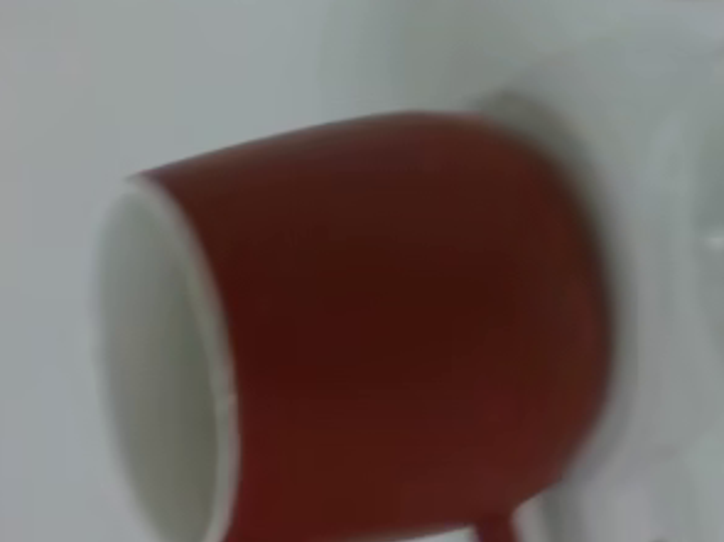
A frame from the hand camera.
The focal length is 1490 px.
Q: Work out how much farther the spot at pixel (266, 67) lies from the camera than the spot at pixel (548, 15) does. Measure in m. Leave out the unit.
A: 0.129
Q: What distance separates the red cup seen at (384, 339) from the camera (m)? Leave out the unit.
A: 0.283
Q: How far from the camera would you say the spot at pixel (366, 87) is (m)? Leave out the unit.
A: 0.397
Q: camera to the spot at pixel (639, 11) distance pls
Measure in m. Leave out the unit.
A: 0.294
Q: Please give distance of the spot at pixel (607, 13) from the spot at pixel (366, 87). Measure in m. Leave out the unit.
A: 0.107
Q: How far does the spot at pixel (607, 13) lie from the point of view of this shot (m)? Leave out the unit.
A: 0.303
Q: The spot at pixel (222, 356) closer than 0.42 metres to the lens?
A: Yes
